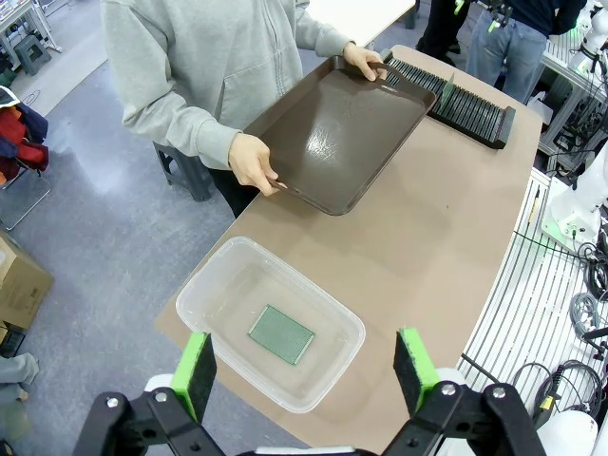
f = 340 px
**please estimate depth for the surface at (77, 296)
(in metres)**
It's 1.62 m away.

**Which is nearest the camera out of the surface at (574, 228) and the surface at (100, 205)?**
The surface at (574, 228) sits closer.

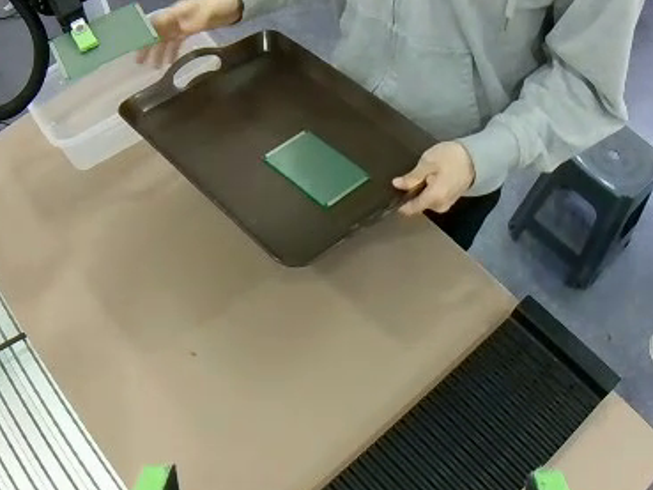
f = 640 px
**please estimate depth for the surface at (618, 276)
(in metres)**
It's 1.93 m away.

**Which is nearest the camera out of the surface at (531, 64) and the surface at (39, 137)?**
The surface at (531, 64) sits closer.

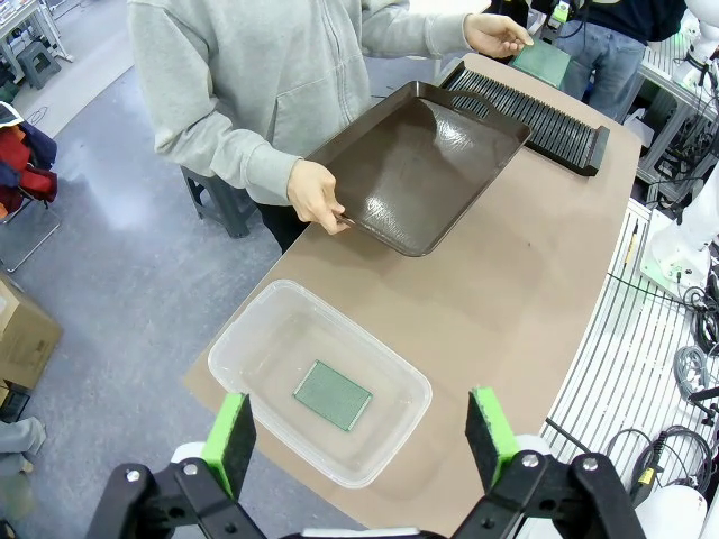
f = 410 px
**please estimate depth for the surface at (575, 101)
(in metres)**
It's 0.99 m away.

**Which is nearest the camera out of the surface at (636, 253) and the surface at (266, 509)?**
The surface at (636, 253) sits closer.

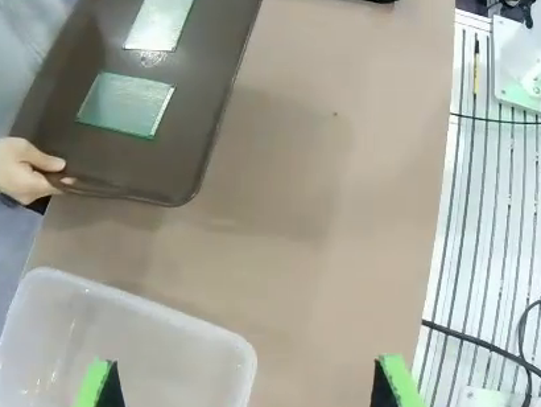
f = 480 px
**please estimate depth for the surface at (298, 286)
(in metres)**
It's 0.66 m away.

